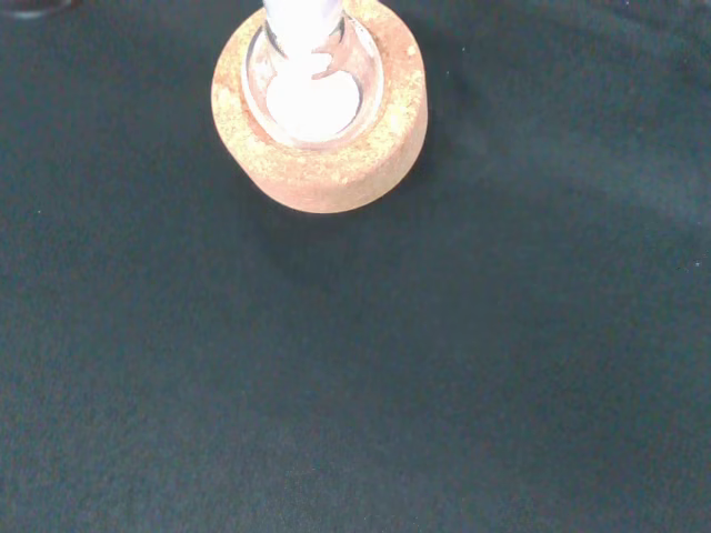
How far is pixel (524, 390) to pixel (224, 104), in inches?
5.8

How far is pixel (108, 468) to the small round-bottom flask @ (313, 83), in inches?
6.3

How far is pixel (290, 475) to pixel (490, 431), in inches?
2.9

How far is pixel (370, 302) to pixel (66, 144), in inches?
5.7

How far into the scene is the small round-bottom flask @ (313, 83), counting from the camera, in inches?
9.0

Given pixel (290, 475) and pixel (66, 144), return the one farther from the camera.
pixel (66, 144)

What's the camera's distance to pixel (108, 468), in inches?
10.0

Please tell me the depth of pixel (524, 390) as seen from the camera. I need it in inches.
9.5

